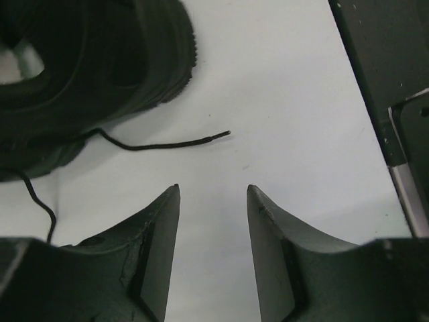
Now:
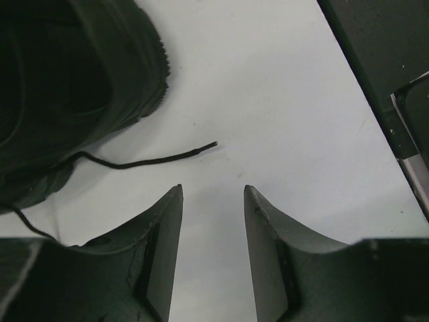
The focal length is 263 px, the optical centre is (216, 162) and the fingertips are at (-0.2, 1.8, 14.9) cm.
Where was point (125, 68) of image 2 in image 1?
[162, 52]
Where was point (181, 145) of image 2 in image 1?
[194, 133]
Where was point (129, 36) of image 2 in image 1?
[170, 24]
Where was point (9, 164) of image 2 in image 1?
[39, 126]
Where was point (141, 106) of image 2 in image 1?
[166, 90]
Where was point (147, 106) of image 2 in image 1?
[171, 91]
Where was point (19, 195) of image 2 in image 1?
[29, 163]
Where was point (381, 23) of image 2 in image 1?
[387, 45]
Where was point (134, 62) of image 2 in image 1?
[170, 48]
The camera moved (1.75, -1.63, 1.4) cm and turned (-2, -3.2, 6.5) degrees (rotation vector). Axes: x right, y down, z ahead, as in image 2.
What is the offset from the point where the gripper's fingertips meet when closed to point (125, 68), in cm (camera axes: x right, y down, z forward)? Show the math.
Match in image 1: (162, 52)
Lens distortion: small
Without the rotation = (162, 52) rotated by (2, 3.2, -6.5) degrees = (164, 48)
Disparity in x = 164 - 125 = 39 px
Pixels from centre = 164 - 216 = -52 px
Depth = (focal length · move right - pixels from centre · move ahead) / disparity = (263 · 1.75 - (-52) · 1.4) / 39 = (460.25 - (-72.8)) / 39 = 533.05 / 39 = 13.7 cm
Right of the camera = (x - centre x) · depth / focal length = (125 - 216) · 13.7 / 263 = -4.7 cm
Down from the camera = (y - centre y) · depth / focal length = (68 - 162) · 13.7 / 263 = -4.9 cm
Offset = (right, down, depth) - fingertips = (-4.7, -4.9, 13.7) - (-0.2, 1.8, 14.9) = (-4.5, -6.7, -1.2) cm
Between the fingers? no
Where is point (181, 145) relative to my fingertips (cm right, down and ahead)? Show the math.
Match in image 1: (194, 133)
Lens distortion: small
Without the rotation = (194, 133) rotated by (2, 3.2, -6.5) degrees = (205, 126)
Disparity in x = 205 - 181 = 24 px
Pixels from centre = 205 - 216 = -11 px
Depth = (focal length · move right - pixels from centre · move ahead) / disparity = (263 · 1.75 - (-11) · 1.4) / 24 = (460.25 - (-15.4)) / 24 = 475.65 / 24 = 19.8 cm
Right of the camera = (x - centre x) · depth / focal length = (181 - 216) · 19.8 / 263 = -2.6 cm
Down from the camera = (y - centre y) · depth / focal length = (145 - 162) · 19.8 / 263 = -1.3 cm
Offset = (right, down, depth) - fingertips = (-2.6, -1.3, 19.8) - (-0.2, 1.8, 14.9) = (-2.4, -3.1, 4.9) cm
Between the fingers? no
